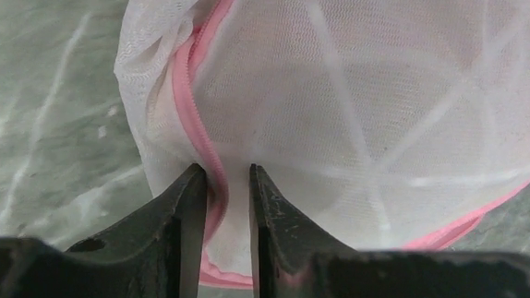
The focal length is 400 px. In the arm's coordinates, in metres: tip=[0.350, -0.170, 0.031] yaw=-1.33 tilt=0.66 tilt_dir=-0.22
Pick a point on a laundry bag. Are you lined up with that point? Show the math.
Laundry bag: pixel (343, 54)
Where the gripper would land if lowered vertically: (227, 171)
Offset right in the picture ≈ 0.029 m
Offset up in the picture ≈ 0.045 m
Picture right, in the arm's axes = (cos(yaw), sin(yaw)) = (cos(-1.33), sin(-1.33)) = (0.238, -0.971)
Picture up, in the arm's axes = (-sin(yaw), cos(yaw)) = (0.971, 0.238)
Move = offset right · picture right + offset up · picture up = 0.029 · (0.238, -0.971) + 0.045 · (0.971, 0.238) = (0.051, -0.017) m
Goal = tip + move = (0.350, -0.170) + (0.051, -0.017) = (0.401, -0.187) m
Distance to move = √(0.051² + (-0.017)²) = 0.054 m
Lined up (within 0.02 m)? 0.054 ≥ 0.02, so no
